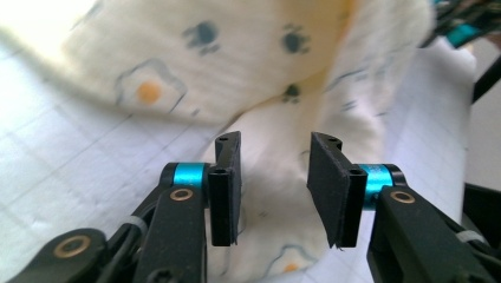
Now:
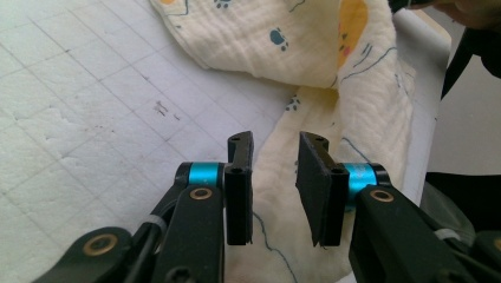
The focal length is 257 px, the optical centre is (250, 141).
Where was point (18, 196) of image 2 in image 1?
out of view
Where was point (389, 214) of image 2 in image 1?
on the gripper
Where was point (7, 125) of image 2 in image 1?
[89, 212]
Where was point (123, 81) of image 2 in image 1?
[186, 145]
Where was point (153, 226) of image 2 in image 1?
on the gripper
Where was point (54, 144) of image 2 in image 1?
hidden
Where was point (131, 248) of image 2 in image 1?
on the gripper
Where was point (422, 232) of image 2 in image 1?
on the gripper
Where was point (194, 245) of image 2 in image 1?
on the gripper
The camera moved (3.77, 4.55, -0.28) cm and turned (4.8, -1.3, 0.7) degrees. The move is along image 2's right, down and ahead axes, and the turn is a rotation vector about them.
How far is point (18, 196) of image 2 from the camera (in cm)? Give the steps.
Same point in image 1: out of view, so can't triangulate
Depth ≈ 9.6 cm
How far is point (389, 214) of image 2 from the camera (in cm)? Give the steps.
Same point in image 1: it moves with the camera, so can't triangulate
Depth ≈ 6.2 cm
